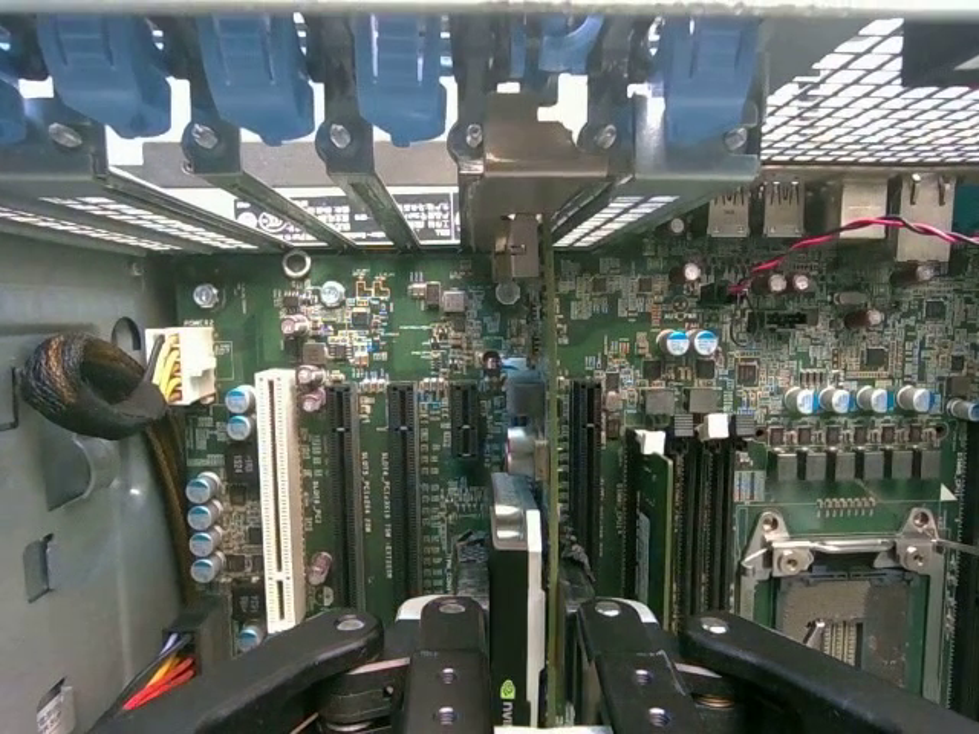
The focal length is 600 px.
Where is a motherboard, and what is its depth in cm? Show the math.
Location: (762, 444)
Edges: (186, 416), (963, 473)
Size in pixels = √((963 - 186)² + (473 - 416)²) = 779 px
Actual size ≈ 27.4 cm
Depth = focal length · actual size / size in pixels = 600 · 27.4 / 779 = 21.1 cm
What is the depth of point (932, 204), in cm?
17.6
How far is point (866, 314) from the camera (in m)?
0.198
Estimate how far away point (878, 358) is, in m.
0.209
